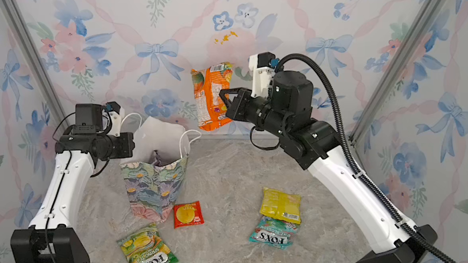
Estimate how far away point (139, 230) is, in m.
0.947
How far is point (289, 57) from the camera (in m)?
0.558
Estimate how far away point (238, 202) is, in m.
1.040
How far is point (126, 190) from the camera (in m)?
0.883
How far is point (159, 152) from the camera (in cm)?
103.7
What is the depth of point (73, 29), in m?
0.922
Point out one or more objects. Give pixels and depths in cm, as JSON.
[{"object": "floral paper gift bag", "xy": [154, 177], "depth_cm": 82.8}, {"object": "green Fox's candy bag", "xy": [149, 256], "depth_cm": 88.2}, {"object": "small red snack packet", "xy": [186, 215], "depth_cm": 98.9}, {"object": "teal Fox's candy bag", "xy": [278, 233], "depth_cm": 91.9}]
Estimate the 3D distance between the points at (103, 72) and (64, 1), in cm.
23.9
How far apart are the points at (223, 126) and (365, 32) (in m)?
0.597
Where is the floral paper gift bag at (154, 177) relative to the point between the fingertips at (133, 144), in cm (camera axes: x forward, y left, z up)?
-4.5, -6.8, -9.3
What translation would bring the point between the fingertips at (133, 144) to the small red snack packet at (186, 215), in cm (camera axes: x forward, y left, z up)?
11.6, -15.3, -22.5
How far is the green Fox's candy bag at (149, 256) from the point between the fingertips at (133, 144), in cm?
33.3
